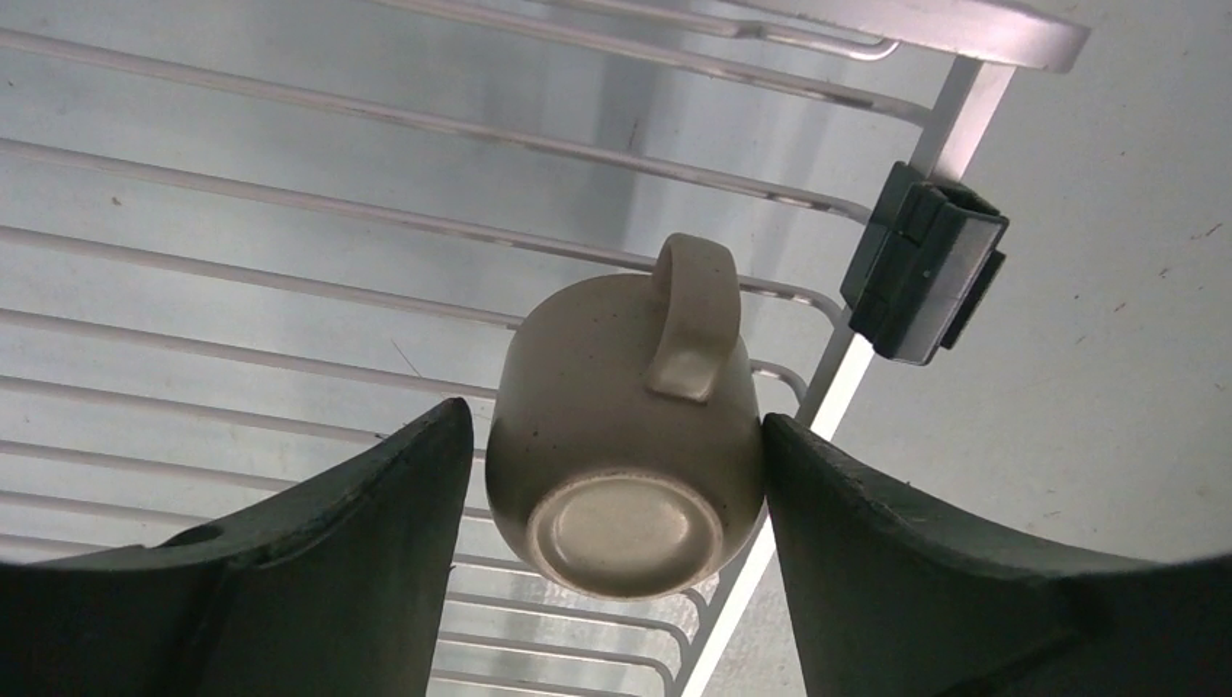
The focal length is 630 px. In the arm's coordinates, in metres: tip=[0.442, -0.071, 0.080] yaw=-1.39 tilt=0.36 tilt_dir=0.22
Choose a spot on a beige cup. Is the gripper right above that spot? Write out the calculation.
Beige cup: at (581, 378)
Where the gripper would land: (612, 425)
Gap right in the picture ~ -0.005 m
Gap up in the picture ~ 0.023 m
Picture right, in the arm's axes = (cos(yaw), sin(yaw)) = (cos(-1.39), sin(-1.39)) = (0.180, -0.984)
Picture up, in the arm's axes = (-sin(yaw), cos(yaw)) = (0.984, 0.180)
Move = gap right * picture right + gap up * picture up = -0.005 * (0.180, -0.984) + 0.023 * (0.984, 0.180) = (0.022, 0.009) m
Target = tip + move = (0.442, -0.071) + (0.022, 0.009) = (0.464, -0.062) m
Length of the move = sqrt(0.022**2 + 0.009**2) = 0.024 m
Lined up (within 0.02 m)? 0.024 >= 0.02, so no
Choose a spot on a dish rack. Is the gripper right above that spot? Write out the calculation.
Dish rack: at (291, 231)
Where the gripper would land: (612, 425)
Gap right in the picture ~ -0.103 m
Gap up in the picture ~ 0.026 m
Picture right, in the arm's axes = (cos(yaw), sin(yaw)) = (cos(-1.39), sin(-1.39)) = (0.180, -0.984)
Picture up, in the arm's axes = (-sin(yaw), cos(yaw)) = (0.984, 0.180)
Move = gap right * picture right + gap up * picture up = -0.103 * (0.180, -0.984) + 0.026 * (0.984, 0.180) = (0.007, 0.106) m
Target = tip + move = (0.442, -0.071) + (0.007, 0.106) = (0.449, 0.035) m
Length of the move = sqrt(0.007**2 + 0.106**2) = 0.106 m
Lined up (within 0.02 m)? 0.106 >= 0.02, so no
